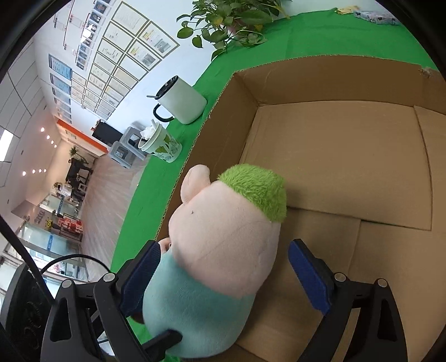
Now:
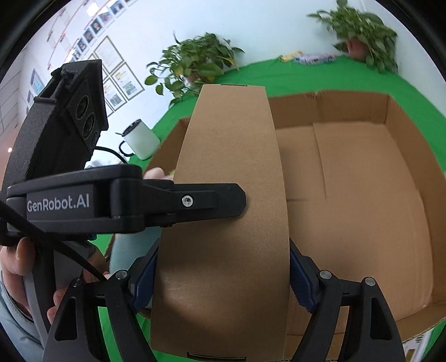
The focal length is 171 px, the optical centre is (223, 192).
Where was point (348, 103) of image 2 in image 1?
out of view
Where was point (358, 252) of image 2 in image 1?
out of view
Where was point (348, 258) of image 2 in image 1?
out of view
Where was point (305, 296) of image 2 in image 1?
on the gripper
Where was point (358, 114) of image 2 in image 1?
out of view
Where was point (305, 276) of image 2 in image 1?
on the gripper
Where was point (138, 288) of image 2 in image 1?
on the gripper
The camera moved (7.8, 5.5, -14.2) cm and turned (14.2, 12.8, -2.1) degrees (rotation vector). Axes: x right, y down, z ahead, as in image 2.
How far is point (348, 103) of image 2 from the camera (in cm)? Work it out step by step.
Same point in image 1: out of view, so can't triangulate
Depth by eye ≈ 18.1 cm
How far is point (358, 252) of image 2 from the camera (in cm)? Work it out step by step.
Same point in image 1: out of view, so can't triangulate
Depth by eye ≈ 12.9 cm
